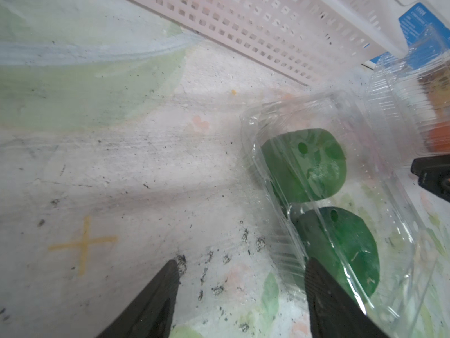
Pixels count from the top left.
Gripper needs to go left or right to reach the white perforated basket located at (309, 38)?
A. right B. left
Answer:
A
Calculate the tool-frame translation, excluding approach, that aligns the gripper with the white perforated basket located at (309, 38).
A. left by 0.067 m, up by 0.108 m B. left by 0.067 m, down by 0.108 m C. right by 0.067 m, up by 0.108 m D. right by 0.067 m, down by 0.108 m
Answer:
C
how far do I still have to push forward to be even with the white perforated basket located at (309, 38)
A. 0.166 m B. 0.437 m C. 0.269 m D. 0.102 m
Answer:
A
